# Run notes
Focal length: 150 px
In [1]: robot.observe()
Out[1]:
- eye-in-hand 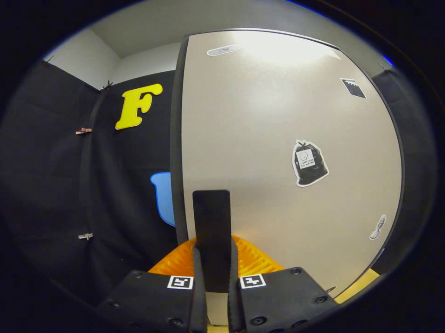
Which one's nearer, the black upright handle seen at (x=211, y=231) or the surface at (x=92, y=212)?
black upright handle seen at (x=211, y=231)
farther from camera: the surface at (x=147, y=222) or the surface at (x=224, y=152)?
surface at (x=147, y=222)
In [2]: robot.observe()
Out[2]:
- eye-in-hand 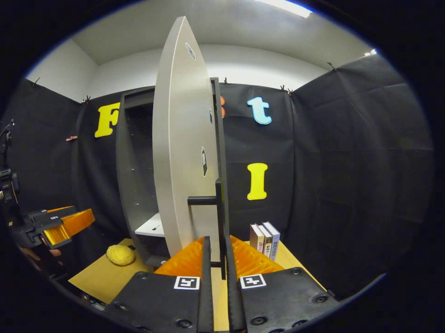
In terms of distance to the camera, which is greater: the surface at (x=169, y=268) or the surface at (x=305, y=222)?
surface at (x=305, y=222)
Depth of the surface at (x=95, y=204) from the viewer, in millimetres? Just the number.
732
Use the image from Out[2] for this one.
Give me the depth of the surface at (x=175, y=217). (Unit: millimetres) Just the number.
117
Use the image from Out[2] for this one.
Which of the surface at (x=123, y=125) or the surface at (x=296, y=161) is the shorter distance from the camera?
surface at (x=123, y=125)
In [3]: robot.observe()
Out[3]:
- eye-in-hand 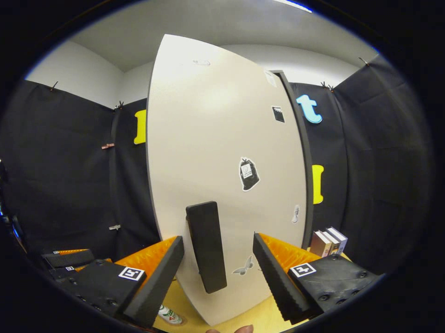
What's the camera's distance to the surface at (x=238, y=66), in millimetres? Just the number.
232
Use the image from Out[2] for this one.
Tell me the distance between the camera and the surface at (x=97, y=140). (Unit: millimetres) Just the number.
784
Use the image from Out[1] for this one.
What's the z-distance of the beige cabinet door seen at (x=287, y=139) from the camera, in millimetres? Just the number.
138
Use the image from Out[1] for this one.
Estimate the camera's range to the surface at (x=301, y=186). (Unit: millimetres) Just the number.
133
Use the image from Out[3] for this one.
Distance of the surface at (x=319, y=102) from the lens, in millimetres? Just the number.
800
